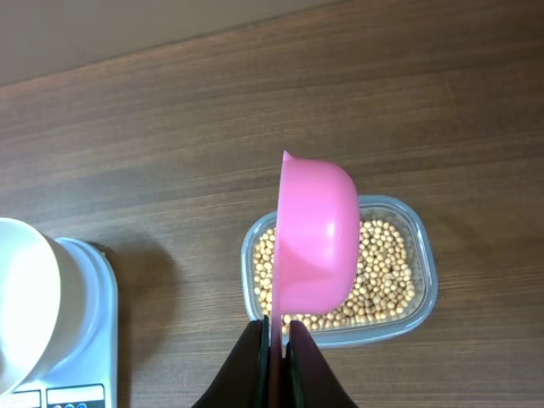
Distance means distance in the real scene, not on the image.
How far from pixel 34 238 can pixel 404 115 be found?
411 millimetres

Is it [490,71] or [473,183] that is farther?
[490,71]

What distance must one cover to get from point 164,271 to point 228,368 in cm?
36.9

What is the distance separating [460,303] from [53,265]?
37.7cm

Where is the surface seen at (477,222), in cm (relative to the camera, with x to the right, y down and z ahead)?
(20.7, 1.9, 36.4)

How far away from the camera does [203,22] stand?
485mm

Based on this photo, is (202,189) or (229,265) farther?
(202,189)

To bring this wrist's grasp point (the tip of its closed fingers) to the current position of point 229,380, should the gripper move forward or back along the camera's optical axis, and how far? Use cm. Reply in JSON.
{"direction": "back", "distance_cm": 3.2}

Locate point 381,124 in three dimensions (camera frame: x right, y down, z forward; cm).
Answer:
(12.4, -9.1, 41.5)

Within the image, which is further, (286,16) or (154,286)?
(286,16)

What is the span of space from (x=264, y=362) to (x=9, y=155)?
57.6 cm

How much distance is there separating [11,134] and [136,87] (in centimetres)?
19.5

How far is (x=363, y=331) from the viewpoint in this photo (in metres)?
0.293

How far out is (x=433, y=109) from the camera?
407 mm

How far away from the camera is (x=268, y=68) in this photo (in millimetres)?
466

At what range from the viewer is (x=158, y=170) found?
45.5 cm

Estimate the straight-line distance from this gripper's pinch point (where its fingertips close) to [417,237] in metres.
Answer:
0.241

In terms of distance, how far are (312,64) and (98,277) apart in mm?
352

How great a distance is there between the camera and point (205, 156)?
1.469 ft

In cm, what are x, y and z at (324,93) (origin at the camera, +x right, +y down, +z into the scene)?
(6.3, -13.3, 44.0)

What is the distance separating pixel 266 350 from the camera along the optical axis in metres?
0.078

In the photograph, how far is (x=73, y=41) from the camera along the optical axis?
0.489 metres

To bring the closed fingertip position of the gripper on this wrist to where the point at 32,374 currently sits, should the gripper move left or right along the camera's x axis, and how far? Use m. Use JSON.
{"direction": "left", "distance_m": 0.203}

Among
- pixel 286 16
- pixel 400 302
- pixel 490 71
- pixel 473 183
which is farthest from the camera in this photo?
pixel 286 16

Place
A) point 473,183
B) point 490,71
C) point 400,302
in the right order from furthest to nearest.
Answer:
point 490,71
point 473,183
point 400,302

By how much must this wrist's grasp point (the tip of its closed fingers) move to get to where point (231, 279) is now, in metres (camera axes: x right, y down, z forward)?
(-0.044, 0.047, 0.303)

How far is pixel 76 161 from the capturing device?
0.485 meters
